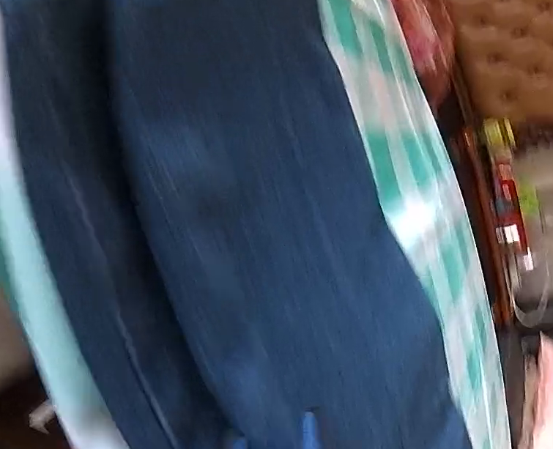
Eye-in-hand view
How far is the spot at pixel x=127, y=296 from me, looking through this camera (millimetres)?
About 99 mm
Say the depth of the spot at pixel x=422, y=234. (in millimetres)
About 357 mm
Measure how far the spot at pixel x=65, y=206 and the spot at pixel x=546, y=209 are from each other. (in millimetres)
About 1703 mm
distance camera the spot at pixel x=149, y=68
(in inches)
About 4.8 in
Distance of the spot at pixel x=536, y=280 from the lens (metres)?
About 1.363 m
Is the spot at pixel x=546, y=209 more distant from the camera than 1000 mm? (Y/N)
Y
